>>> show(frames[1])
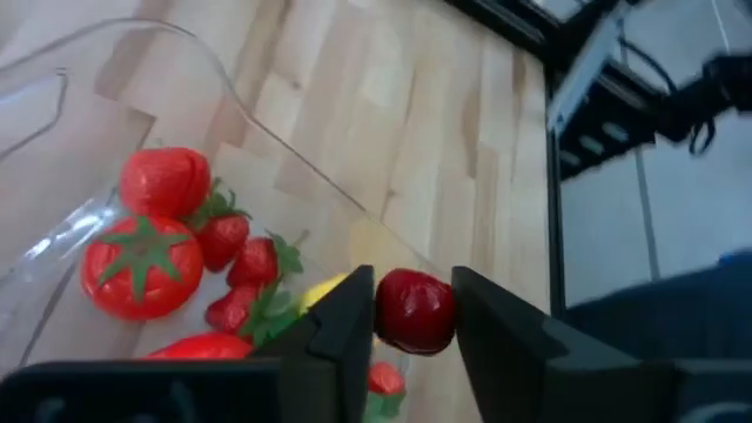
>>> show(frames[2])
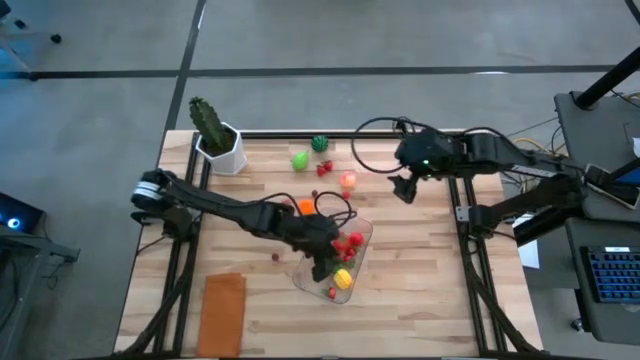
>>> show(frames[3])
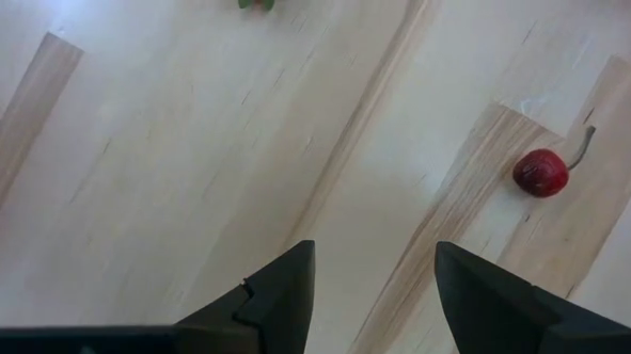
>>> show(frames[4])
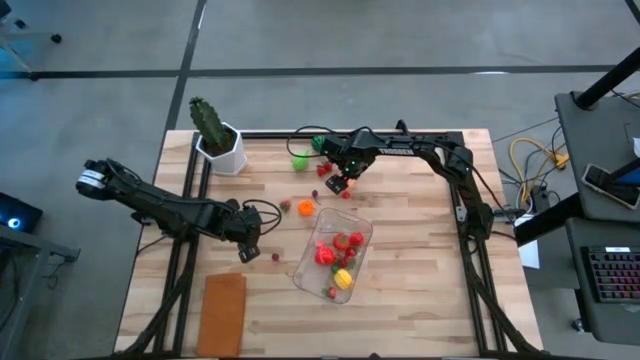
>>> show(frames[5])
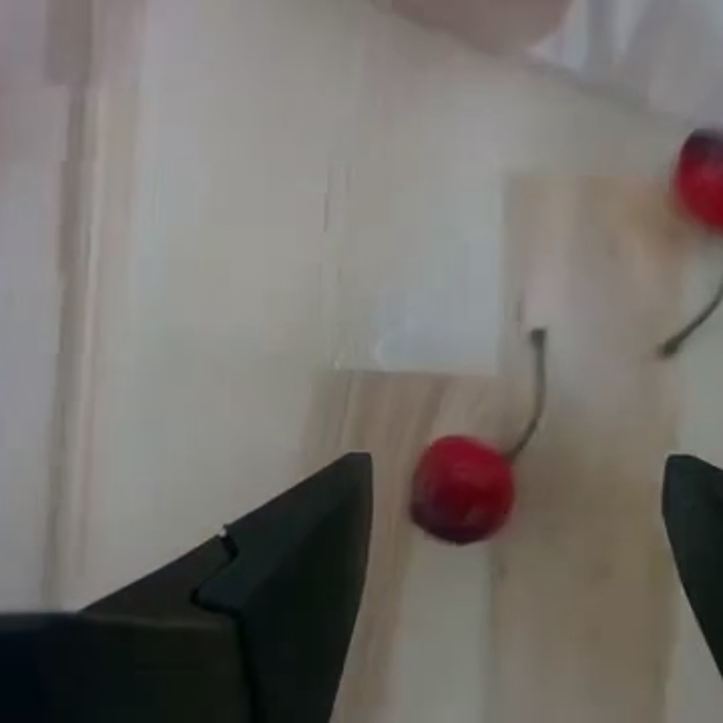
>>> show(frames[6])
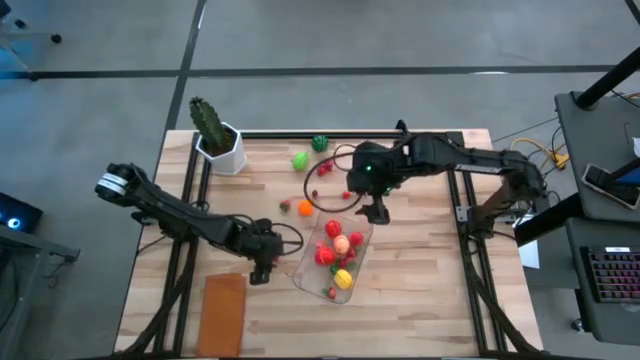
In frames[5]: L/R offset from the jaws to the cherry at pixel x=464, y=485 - Left: 0.9 centimetres
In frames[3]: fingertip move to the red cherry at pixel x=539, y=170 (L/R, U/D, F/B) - Right: 8.0 centimetres, up: 1.2 centimetres, forward: 5.7 centimetres
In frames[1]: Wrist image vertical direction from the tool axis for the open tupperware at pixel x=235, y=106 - Up
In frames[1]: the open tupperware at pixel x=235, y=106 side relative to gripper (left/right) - Left
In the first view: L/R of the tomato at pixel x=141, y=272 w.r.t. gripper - Left
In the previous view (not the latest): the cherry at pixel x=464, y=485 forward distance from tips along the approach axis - 2.0 centimetres
